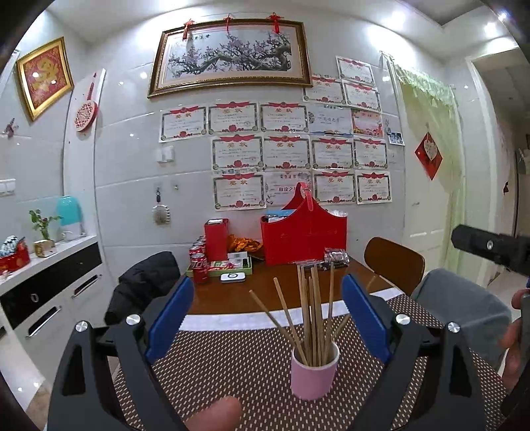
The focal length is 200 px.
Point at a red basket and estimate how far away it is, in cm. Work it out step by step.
Pixel: (300, 237)
Edges: (261, 226), (339, 217)
Size in pixels = sqrt((339 - 261)**2 + (226 - 217)**2) = 79 px
Actual size ~ 37.5 cm
Distance = focal length * actual size / size in pixels = 200 * 37.5 / 79 = 94.9 cm
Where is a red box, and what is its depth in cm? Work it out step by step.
Pixel: (216, 234)
Edges: (216, 223), (216, 260)
Size in pixels = 260 - 223 = 37 px
Actual size ~ 18.0 cm
Distance = focal length * actual size / size in pixels = 200 * 18.0 / 37 = 97.3 cm
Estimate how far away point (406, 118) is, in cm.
108.7
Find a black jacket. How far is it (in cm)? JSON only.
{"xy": [151, 278], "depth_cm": 68.8}
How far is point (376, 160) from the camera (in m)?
1.12
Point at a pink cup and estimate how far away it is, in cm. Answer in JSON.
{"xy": [310, 382], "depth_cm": 25.6}
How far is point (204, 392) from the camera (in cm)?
28.5
